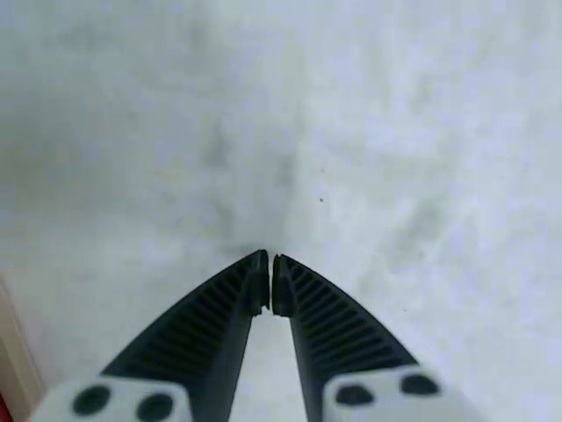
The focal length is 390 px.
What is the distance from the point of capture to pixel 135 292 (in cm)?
13.5

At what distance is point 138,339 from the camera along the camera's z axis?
8.8 centimetres

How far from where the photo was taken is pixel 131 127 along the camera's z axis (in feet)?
0.370

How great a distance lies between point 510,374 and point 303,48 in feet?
0.438

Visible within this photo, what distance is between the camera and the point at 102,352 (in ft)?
0.477

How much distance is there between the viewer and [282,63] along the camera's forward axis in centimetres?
10.5

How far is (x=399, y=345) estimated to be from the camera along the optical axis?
87 mm

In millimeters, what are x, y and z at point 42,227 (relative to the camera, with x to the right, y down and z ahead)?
(-79, 5, 126)

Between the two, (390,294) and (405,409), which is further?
(390,294)

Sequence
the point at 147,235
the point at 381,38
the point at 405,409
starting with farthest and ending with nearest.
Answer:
the point at 147,235
the point at 381,38
the point at 405,409

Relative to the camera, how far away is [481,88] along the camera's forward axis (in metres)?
0.106

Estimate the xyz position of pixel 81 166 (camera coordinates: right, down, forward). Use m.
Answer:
(-0.062, -0.013, 0.118)

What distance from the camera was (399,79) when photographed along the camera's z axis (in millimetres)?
106

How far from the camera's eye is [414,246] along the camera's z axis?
125 millimetres

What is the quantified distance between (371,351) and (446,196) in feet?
0.183

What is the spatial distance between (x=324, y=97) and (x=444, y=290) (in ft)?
0.245

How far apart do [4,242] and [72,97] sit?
2.19 inches

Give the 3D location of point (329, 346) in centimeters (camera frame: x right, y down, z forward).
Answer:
(0.9, 3.0, 8.8)

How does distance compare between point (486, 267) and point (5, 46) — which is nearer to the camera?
point (5, 46)

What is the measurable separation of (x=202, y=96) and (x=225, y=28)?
1.8cm

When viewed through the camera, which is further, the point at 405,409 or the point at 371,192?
the point at 371,192

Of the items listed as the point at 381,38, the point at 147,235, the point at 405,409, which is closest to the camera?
the point at 405,409
